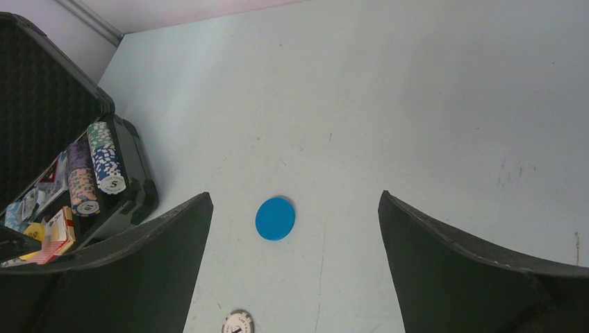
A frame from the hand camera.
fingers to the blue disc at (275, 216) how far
8.1 in

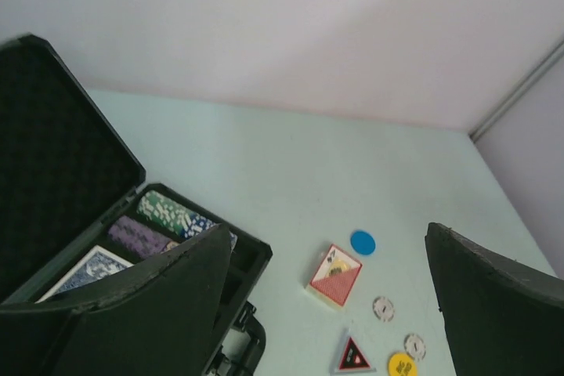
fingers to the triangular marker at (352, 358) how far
16.8 in

